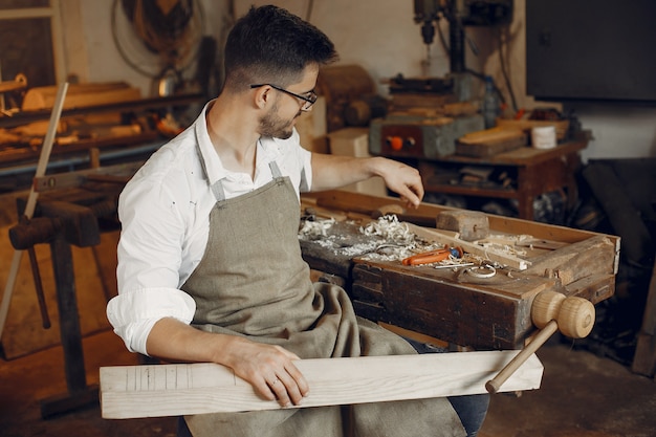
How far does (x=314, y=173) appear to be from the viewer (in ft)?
9.65

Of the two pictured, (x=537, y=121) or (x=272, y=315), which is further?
(x=537, y=121)

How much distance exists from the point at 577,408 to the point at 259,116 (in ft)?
7.24

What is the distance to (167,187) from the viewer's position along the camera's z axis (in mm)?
2205

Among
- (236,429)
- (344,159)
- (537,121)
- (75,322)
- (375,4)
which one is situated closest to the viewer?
(236,429)

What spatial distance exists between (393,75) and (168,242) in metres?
3.62

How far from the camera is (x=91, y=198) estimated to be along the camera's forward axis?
3709 millimetres

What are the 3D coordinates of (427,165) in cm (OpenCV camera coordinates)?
(56, -30, 450)

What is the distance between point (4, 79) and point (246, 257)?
4.38 metres

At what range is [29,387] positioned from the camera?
409 cm

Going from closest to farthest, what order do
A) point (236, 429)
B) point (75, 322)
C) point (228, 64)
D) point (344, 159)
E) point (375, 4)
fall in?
1. point (236, 429)
2. point (228, 64)
3. point (344, 159)
4. point (75, 322)
5. point (375, 4)

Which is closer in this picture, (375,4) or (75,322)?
(75,322)

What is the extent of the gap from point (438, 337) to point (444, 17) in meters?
2.78

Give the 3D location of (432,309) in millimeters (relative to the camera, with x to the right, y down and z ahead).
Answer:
(304, 266, 2332)

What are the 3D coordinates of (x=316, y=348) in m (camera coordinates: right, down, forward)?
(-0.03, 0.36, 2.24)

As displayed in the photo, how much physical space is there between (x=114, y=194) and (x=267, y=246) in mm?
1604

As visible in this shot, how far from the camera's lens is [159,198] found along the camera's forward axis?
85.4 inches

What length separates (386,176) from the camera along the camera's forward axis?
2834 millimetres

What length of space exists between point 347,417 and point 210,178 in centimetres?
78

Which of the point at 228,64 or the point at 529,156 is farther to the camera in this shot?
the point at 529,156

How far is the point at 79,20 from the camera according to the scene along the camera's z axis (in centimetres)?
612

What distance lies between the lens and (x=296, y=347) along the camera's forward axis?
222cm

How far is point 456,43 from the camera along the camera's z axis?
15.5 feet
